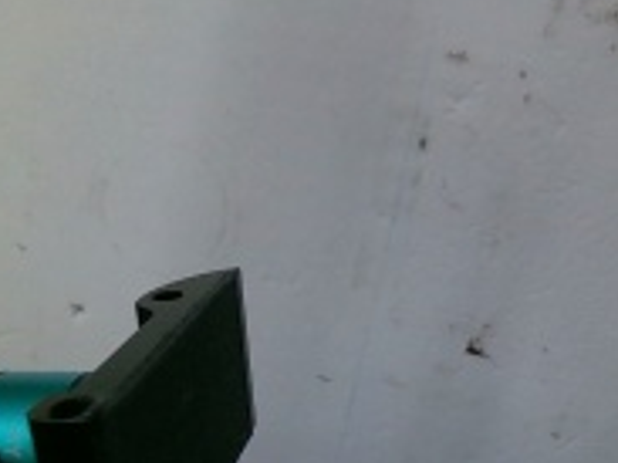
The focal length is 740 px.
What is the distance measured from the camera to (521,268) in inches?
9.86

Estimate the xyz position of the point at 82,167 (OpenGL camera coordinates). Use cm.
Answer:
(-8.2, 2.3, -29.9)

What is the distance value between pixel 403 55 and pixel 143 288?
13.1 cm

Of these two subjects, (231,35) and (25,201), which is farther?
(25,201)

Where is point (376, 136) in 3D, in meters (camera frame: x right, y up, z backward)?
(0.025, 0.033, -0.264)

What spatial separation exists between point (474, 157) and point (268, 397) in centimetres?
11.8

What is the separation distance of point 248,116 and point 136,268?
0.236 feet

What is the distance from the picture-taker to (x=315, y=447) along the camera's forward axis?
0.276 metres

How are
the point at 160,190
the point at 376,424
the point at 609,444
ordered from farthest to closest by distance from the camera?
the point at 160,190
the point at 376,424
the point at 609,444

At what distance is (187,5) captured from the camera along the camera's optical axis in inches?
11.15

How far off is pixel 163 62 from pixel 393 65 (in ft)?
0.278

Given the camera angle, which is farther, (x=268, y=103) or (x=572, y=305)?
(x=268, y=103)

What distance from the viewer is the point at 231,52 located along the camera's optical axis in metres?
0.279

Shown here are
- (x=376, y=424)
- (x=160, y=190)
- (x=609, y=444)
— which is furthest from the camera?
(x=160, y=190)

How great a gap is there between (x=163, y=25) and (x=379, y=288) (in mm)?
123

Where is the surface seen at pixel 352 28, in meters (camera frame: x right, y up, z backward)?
(0.016, 0.070, -0.265)

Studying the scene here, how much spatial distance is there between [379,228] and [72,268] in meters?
0.121

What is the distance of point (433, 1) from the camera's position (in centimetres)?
25.6

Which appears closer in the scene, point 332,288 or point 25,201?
point 332,288

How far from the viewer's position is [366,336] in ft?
0.881

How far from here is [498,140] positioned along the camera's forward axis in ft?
0.824

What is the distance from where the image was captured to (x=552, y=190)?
24.6cm

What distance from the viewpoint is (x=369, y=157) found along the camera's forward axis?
26.5 centimetres
